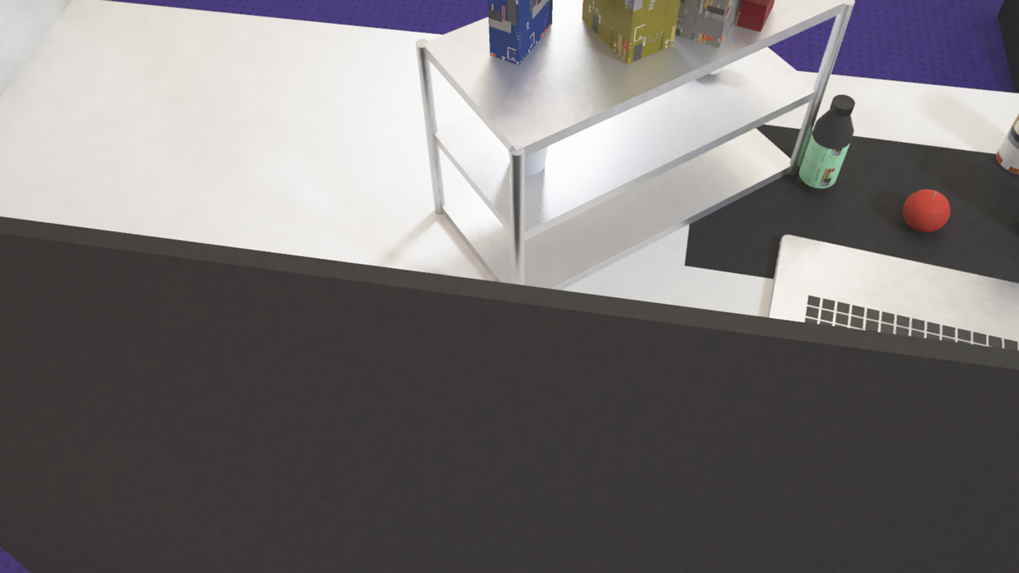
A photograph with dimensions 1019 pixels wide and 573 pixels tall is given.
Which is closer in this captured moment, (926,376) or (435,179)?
(926,376)

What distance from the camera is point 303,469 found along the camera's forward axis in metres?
1.203

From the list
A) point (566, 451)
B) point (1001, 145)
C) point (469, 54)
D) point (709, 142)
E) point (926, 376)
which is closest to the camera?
point (926, 376)

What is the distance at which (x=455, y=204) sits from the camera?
135.4 centimetres

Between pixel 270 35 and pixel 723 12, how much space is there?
0.856m

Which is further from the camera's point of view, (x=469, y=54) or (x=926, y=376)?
(x=469, y=54)

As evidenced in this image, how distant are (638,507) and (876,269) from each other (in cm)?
47.4

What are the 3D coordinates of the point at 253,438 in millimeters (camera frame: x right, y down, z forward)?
(-313, 187, 1156)

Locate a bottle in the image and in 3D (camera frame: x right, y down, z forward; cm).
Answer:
(827, 147), at (44.0, -19.2, 130.2)

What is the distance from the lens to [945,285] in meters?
1.260

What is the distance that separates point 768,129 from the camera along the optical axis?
1.462 m

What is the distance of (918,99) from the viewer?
58.94 inches

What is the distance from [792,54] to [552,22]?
2.004 metres

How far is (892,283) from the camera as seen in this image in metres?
1.264

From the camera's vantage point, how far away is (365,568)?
4.800 feet

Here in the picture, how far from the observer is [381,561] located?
4.674 feet

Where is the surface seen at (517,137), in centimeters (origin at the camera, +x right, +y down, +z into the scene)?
(0.9, -16.2, 102.9)

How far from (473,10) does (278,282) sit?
2.391 meters
